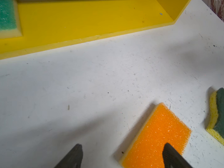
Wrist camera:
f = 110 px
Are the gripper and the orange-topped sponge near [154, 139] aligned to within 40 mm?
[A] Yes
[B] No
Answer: B
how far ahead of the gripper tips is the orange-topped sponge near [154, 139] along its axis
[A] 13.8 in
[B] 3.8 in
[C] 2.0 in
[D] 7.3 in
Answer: C
